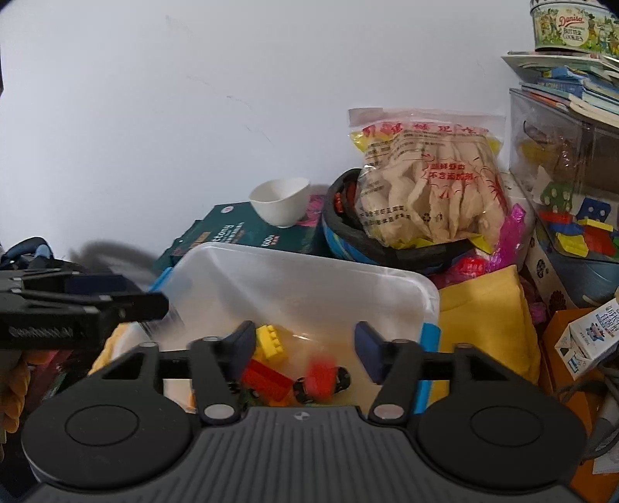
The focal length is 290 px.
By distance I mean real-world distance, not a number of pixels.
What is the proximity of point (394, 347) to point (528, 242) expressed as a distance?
48.4 cm

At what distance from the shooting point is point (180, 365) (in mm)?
82

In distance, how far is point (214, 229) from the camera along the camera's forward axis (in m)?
0.535

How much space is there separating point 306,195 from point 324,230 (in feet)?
0.213

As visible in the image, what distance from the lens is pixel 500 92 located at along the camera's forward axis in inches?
13.90

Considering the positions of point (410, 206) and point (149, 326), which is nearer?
point (149, 326)

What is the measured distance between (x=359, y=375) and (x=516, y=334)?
0.616 feet

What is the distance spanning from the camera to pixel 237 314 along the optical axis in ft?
1.267

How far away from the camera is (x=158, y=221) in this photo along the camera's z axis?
71.6 centimetres

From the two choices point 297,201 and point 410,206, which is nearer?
point 410,206

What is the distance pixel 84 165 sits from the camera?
0.640 metres

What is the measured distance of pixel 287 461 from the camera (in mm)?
43

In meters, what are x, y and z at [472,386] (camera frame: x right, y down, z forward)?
(0.042, 0.033, 0.061)

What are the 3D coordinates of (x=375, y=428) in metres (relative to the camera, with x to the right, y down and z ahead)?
(0.014, 0.035, 0.052)

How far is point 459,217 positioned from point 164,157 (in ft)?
2.030

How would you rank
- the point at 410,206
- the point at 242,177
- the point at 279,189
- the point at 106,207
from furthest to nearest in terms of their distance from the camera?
the point at 106,207, the point at 242,177, the point at 279,189, the point at 410,206

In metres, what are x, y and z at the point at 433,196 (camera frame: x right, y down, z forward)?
(0.157, -0.081, 0.331)

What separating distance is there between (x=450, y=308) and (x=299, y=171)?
388 mm

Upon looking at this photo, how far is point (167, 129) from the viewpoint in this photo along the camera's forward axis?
21.26 inches

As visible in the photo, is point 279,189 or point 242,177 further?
point 242,177

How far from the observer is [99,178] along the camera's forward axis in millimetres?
662

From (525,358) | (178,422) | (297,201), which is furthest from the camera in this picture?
(297,201)

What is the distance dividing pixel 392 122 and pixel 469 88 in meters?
0.161
